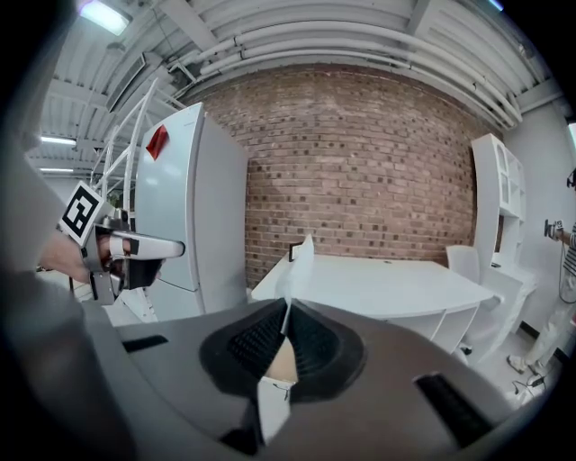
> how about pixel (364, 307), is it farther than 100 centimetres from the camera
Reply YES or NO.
NO
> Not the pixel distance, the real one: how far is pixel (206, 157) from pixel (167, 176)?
About 20 centimetres
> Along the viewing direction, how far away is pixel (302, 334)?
About 9 centimetres
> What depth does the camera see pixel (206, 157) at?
About 53 centimetres
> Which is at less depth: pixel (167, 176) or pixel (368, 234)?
Pixel (167, 176)
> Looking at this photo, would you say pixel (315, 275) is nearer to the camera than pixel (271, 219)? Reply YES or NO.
YES
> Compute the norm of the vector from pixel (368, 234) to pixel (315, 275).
About 56 centimetres
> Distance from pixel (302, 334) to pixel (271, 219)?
About 98 centimetres
